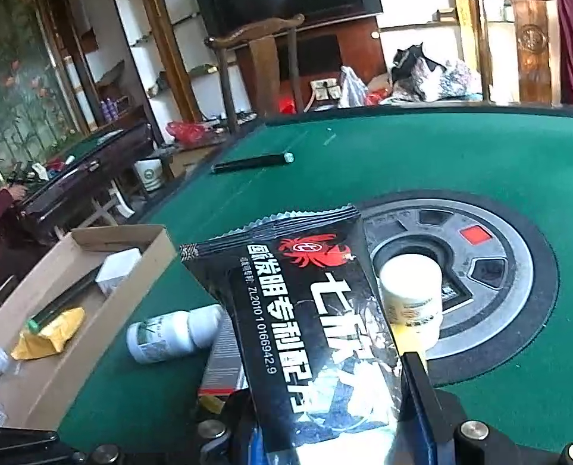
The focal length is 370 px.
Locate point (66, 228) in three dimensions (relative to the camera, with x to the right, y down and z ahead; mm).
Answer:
(-1247, -49, 1800)

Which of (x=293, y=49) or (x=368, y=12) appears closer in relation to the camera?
(x=293, y=49)

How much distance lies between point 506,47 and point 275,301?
219.0 cm

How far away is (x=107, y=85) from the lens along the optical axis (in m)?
3.07

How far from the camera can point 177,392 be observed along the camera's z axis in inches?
9.48

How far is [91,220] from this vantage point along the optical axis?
192.8 centimetres

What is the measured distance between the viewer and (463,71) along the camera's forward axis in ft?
5.25

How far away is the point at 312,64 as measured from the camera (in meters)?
2.25

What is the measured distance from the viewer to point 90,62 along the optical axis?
2926 mm

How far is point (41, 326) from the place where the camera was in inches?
11.72

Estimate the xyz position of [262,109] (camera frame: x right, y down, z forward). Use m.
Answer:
(-0.087, -0.410, 1.176)

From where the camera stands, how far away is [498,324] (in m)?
0.20

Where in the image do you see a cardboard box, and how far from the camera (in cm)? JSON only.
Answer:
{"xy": [101, 339], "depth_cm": 29.7}

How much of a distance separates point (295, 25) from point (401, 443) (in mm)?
1316

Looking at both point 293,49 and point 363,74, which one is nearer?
point 293,49

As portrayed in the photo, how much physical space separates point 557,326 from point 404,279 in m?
0.11

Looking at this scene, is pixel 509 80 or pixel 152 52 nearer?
pixel 509 80

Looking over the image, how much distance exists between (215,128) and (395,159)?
8.053 feet
